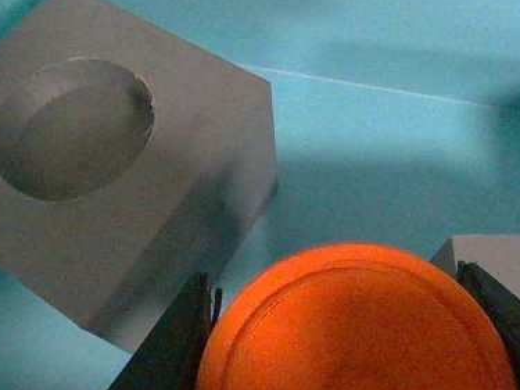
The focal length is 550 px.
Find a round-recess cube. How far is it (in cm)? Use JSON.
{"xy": [88, 157], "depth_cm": 17.6}
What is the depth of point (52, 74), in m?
0.187
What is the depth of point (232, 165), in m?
0.183
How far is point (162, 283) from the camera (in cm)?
17.7
